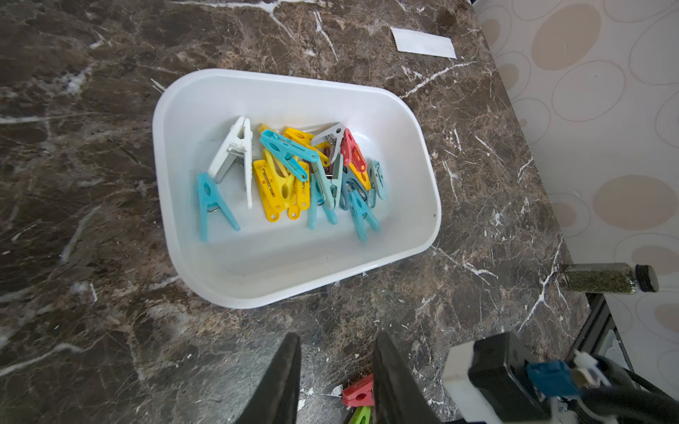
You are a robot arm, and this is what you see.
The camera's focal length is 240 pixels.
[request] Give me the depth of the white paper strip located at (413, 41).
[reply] 40.1 cm
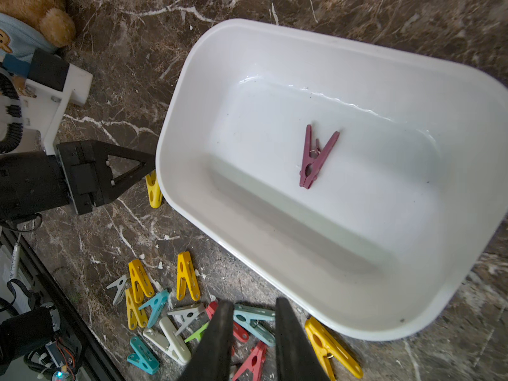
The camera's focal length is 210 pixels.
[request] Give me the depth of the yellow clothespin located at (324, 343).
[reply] 19.3 cm
